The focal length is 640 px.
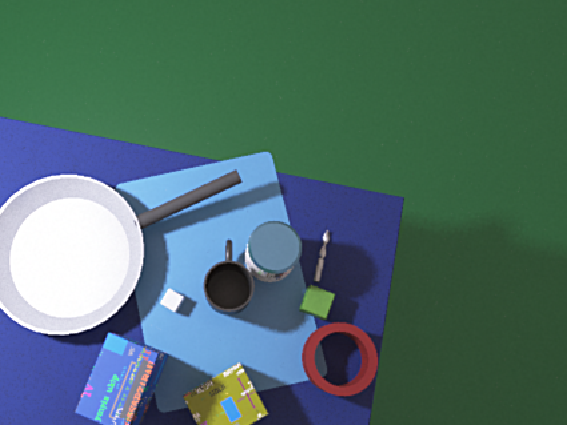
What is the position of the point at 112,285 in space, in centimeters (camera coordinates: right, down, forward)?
(-26.1, 11.3, 95.7)

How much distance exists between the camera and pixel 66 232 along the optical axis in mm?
968

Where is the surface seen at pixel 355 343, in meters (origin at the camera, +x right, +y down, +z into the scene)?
(0.104, 0.194, 0.977)

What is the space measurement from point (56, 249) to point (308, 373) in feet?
1.387

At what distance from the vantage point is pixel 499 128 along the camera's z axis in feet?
6.014

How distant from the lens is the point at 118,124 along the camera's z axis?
5.706 feet

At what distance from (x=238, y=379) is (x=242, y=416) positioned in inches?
1.92

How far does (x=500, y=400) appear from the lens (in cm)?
167.2

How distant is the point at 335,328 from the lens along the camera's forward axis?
93.2cm

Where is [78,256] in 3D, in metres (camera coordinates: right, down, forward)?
(-0.318, 0.069, 0.962)

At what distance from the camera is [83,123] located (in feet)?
5.680

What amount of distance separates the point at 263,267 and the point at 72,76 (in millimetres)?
1146

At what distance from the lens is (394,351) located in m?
1.674

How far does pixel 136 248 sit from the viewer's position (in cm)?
94.8

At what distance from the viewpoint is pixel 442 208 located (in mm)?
1768

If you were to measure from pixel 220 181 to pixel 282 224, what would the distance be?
0.118 m
